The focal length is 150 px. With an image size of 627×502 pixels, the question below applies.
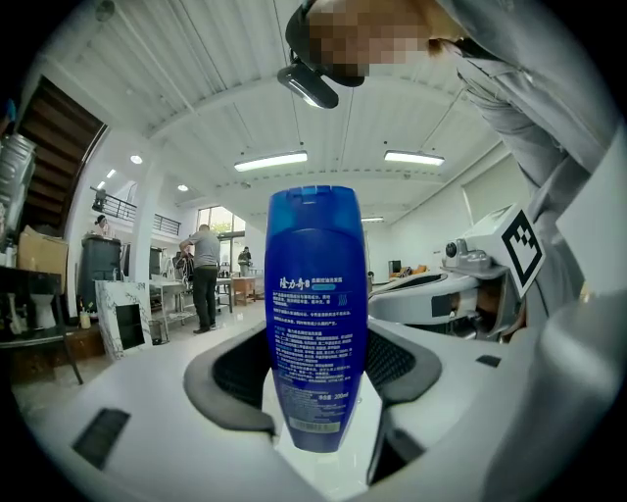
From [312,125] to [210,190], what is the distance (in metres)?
2.545

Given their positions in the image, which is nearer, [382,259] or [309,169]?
[309,169]

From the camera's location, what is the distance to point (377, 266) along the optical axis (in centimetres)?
553.4

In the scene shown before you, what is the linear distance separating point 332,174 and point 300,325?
324.8 centimetres

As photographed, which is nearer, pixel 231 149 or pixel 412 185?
pixel 231 149

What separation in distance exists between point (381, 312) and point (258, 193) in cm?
396.8

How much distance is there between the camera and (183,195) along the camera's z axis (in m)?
5.391

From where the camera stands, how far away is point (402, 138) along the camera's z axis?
6.099 feet

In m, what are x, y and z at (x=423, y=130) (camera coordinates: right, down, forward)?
(1.704, -1.816, 1.597)

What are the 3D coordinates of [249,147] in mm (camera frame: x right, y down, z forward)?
(-1049, -1641, 2023)

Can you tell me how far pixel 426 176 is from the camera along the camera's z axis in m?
2.719

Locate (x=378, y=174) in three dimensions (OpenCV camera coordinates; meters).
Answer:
(1.384, -1.578, 2.803)

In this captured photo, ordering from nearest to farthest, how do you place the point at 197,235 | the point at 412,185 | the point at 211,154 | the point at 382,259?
the point at 197,235, the point at 211,154, the point at 412,185, the point at 382,259

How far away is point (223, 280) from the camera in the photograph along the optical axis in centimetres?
282.8

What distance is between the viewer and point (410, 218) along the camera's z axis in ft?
14.919

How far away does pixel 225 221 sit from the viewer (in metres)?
5.953

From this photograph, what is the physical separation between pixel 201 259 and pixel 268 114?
2161 millimetres

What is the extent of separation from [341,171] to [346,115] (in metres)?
1.298

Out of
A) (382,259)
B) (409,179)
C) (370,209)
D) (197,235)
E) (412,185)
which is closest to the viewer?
(197,235)

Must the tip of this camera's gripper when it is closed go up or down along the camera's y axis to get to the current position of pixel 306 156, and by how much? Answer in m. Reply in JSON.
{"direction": "up", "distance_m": 1.414}

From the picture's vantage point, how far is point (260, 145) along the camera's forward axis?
6.644ft

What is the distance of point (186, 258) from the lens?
171.8 cm

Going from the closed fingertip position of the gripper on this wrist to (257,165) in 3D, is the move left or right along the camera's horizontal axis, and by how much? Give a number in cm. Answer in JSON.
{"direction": "left", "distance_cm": 89.5}

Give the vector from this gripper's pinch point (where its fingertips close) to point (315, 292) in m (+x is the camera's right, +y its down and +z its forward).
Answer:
(-0.007, -0.033, -0.045)

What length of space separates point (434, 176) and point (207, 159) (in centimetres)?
480.2

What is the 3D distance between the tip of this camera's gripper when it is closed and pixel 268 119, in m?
2.388

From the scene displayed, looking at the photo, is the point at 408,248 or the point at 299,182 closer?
the point at 299,182
